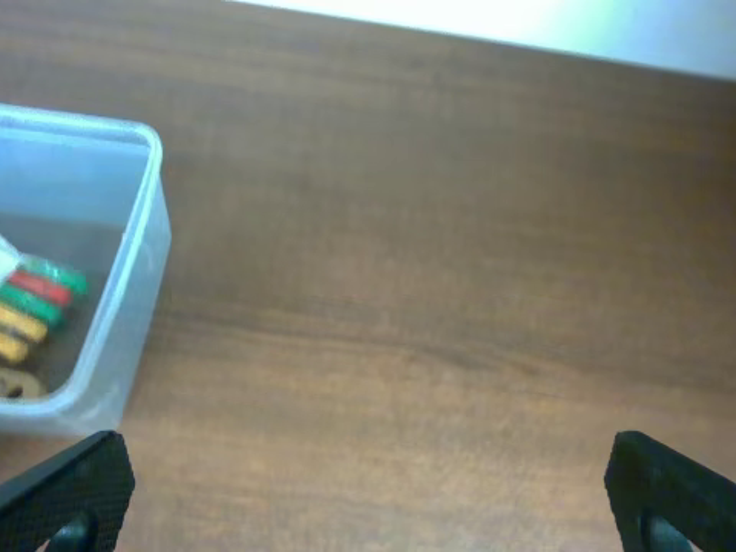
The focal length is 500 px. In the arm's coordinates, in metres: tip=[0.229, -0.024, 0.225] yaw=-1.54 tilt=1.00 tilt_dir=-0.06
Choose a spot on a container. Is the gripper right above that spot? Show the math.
Container: at (52, 174)
Where the gripper would land: (305, 543)
Error right in the picture ≈ -0.192 m
Error up in the picture ≈ 0.218 m
Picture right, in the arm's axes = (cos(yaw), sin(yaw)) = (cos(-1.54), sin(-1.54)) = (0.031, -1.000)
Picture up, in the arm's axes = (-sin(yaw), cos(yaw)) = (1.000, 0.031)
Move = error right * picture right + error up * picture up = -0.192 * (0.031, -1.000) + 0.218 * (1.000, 0.031) = (0.212, 0.199) m
Target = tip + move = (0.229, -0.024) + (0.212, 0.199) = (0.441, 0.175) m
Distance to move = sqrt(0.212^2 + 0.199^2) = 0.291 m
Lined up (within 0.02 m)? 0.291 >= 0.02, so no
